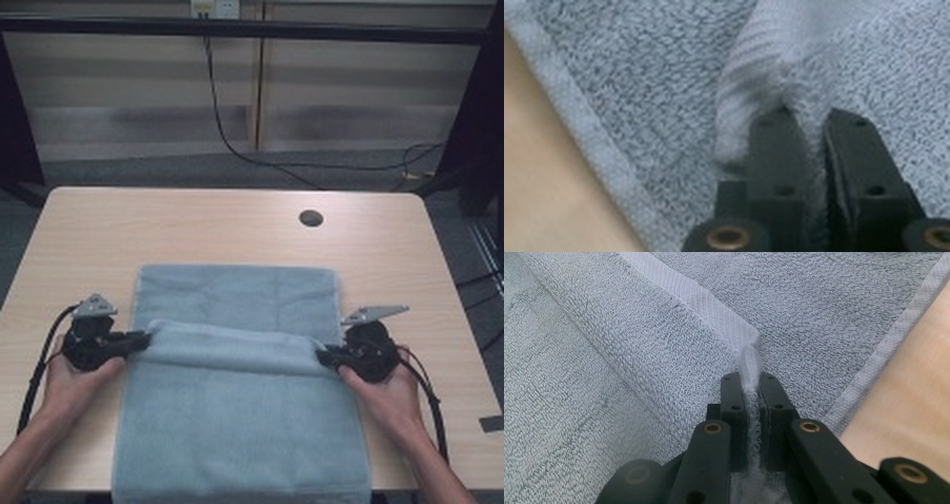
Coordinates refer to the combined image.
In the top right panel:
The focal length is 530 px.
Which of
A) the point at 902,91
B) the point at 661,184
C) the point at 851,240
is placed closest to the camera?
the point at 851,240

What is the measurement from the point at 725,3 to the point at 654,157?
0.178 feet

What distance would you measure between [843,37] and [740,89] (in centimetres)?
4.4

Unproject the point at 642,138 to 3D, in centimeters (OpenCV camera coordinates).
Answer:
(-1.7, 0.2, 10.6)

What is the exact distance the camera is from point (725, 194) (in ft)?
0.288

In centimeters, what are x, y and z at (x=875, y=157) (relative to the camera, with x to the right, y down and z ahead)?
(2.5, 0.5, 8.7)

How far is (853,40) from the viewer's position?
0.147 m

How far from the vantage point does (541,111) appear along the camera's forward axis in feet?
0.344

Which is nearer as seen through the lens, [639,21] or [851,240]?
[851,240]

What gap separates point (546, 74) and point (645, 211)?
3.5cm

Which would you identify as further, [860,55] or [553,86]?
[860,55]

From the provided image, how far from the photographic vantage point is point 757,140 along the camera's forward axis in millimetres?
96

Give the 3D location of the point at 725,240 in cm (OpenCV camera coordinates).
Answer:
(0.0, 1.6, 7.3)

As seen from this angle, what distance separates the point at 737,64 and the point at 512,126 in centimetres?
5.2

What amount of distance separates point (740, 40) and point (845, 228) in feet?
0.189

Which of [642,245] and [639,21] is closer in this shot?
[642,245]

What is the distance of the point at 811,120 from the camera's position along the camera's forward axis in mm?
110

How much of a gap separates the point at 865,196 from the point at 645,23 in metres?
0.072

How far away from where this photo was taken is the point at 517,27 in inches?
4.42

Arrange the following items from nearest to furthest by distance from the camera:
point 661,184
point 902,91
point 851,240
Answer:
point 851,240, point 661,184, point 902,91

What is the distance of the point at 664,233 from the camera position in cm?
9.6

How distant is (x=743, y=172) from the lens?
4.23 inches

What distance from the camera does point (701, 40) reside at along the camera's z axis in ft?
0.420
